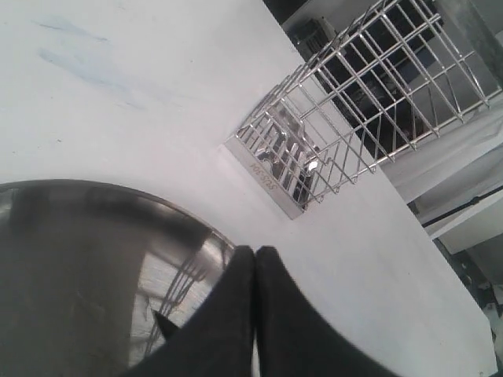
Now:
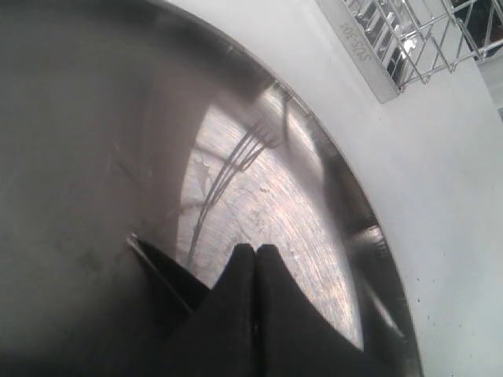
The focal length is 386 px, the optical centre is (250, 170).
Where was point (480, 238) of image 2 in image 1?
[402, 323]
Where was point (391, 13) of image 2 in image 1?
[295, 144]
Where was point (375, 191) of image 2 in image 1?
hidden
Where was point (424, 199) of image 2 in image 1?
[340, 295]
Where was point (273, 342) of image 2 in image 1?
on the gripper
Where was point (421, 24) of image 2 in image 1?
[320, 150]
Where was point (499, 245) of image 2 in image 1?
[424, 328]
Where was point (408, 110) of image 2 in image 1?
[317, 221]
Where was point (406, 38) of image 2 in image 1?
[310, 161]
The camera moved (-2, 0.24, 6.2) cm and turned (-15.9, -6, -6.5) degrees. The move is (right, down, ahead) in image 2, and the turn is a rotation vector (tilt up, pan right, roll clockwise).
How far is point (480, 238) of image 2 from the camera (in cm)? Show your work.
Same point in image 1: (402, 323)
Lens distortion: small
Corrected for the turn = (402, 323) rotated by (15.9, 6, 6.5) degrees = (425, 230)
Disparity in x = 425 - 480 = -55 px
Pixels from centre = 425 - 250 = 175 px
Depth = (focal length · move right - pixels from centre · move ahead) / disparity = (386 · (-2) - 175 · 6.2) / (-55) = (-772 - 1085) / (-55) = -1857 / (-55) = 33.8 cm
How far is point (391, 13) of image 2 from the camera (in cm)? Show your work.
Same point in image 1: (295, 144)
Lens distortion: small
Corrected for the turn = (295, 144) rotated by (15.9, 6, 6.5) degrees = (350, 38)
Disparity in x = 350 - 391 = -41 px
Pixels from centre = 350 - 250 = 100 px
Depth = (focal length · move right - pixels from centre · move ahead) / disparity = (386 · (-2) - 100 · 6.2) / (-41) = (-772 - 620) / (-41) = -1392 / (-41) = 34.0 cm
